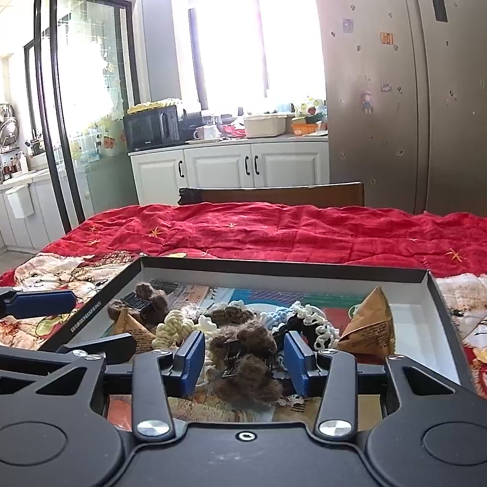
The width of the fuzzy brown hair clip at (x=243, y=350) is 38 mm.
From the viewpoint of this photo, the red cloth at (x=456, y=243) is 378 mm away.
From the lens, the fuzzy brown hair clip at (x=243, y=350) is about 195 mm away.
